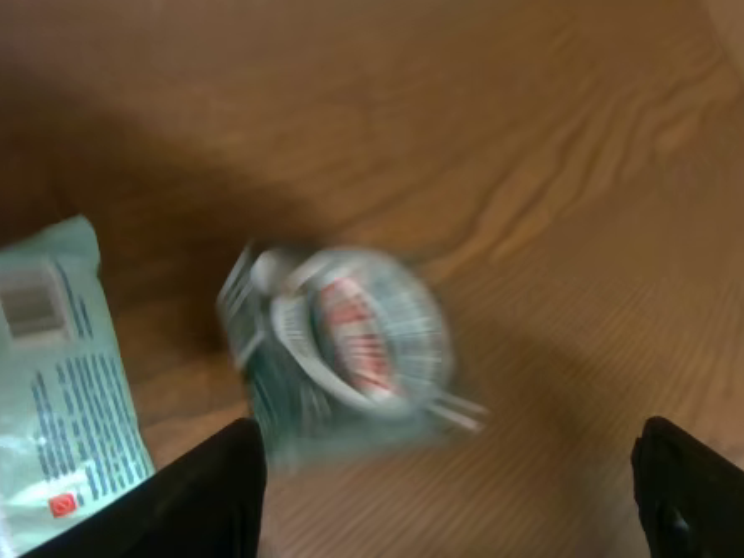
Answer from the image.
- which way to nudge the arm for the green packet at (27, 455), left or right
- left
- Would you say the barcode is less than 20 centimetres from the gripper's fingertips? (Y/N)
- Y
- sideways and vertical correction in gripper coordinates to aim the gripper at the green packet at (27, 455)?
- 10.7 centimetres to the left and 3.4 centimetres down
